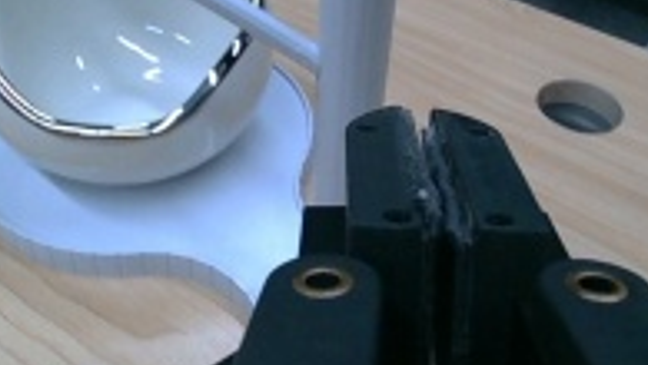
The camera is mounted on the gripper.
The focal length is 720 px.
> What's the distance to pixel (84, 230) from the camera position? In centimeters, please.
31.9
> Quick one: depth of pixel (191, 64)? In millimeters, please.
358
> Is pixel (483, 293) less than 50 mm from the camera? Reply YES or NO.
NO
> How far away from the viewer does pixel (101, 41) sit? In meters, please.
0.358
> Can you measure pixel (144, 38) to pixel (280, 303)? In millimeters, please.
315
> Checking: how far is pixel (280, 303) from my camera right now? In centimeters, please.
7.1
